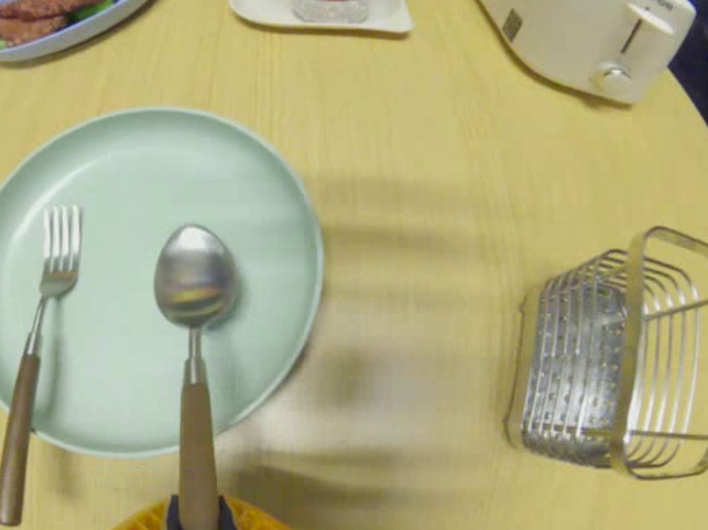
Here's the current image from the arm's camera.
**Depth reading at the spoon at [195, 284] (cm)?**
18.7

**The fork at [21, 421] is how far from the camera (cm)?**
14.4

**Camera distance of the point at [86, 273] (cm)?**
20.7

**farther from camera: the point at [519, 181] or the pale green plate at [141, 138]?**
point at [519, 181]

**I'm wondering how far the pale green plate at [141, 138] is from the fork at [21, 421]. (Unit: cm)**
19.5

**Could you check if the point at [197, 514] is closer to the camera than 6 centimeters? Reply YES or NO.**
NO

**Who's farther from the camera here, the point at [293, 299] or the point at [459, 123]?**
point at [459, 123]

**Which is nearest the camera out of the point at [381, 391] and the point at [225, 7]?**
point at [381, 391]

